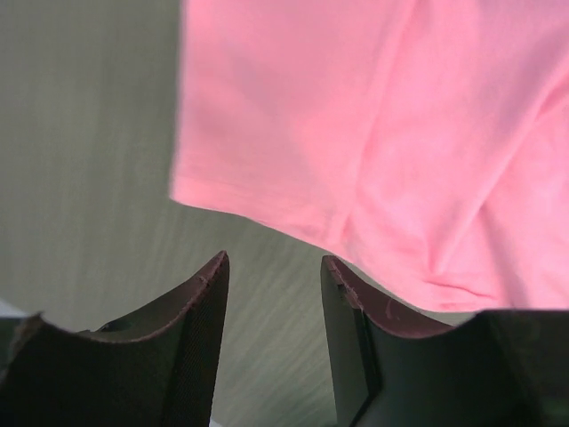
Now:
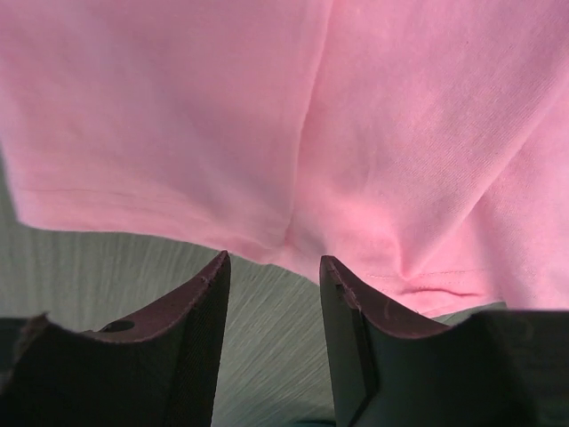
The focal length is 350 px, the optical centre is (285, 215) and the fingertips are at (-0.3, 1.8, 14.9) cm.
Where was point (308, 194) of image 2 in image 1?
[363, 196]
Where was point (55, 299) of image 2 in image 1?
[166, 270]
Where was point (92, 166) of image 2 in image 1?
[227, 165]
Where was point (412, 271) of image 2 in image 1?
[436, 267]
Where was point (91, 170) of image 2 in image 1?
[225, 167]
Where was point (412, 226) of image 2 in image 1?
[435, 227]
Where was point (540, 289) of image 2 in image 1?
[535, 287]
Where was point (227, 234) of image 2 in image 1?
[303, 222]
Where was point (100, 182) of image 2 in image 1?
[228, 177]
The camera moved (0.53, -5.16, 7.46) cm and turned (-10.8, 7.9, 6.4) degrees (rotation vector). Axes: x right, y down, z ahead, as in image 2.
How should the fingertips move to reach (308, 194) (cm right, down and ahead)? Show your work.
In image 1: (363, 196)
Lens distortion: small
With the camera's turn undone = (363, 196) rotated by (10.8, -7.9, -6.4) degrees = (309, 123)
Disparity in y = 123 - 194 = -71 px
Pixels from centre = 123 - 215 = -92 px
Depth = (focal length × move down - pixels from centre × move ahead) / disparity = (350 × (-5.16) - (-92) × 7.46) / (-71) = (-1806 - (-686.32)) / (-71) = -1119.68 / (-71) = 15.8 cm
Right of the camera = (x - centre x) × depth / focal length = (308 - 285) × 15.8 / 350 = 1.0 cm
Down from the camera = (y - centre y) × depth / focal length = (194 - 215) × 15.8 / 350 = -0.9 cm
From the fingertips = (right, down, depth) - fingertips = (1.0, -0.9, 15.8) - (-0.3, 1.8, 14.9) = (1.3, -2.7, 0.9) cm
Between the fingers? no
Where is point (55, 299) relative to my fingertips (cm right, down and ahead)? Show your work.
In image 1: (166, 270)
Lens distortion: small
With the camera's turn undone = (166, 270) rotated by (10.8, -7.9, -6.4) degrees = (115, 221)
Disparity in y = 221 - 299 = -78 px
Pixels from centre = 221 - 215 = 6 px
Depth = (focal length × move down - pixels from centre × move ahead) / disparity = (350 × (-5.16) - 6 × 7.46) / (-78) = (-1806 - 44.76) / (-78) = -1850.76 / (-78) = 23.7 cm
Right of the camera ≈ -15.8 cm
Down from the camera ≈ 5.8 cm
From the fingertips = (right, down, depth) - fingertips = (-15.8, 5.8, 23.7) - (-0.3, 1.8, 14.9) = (-15.5, 4.0, 8.8) cm
Between the fingers? no
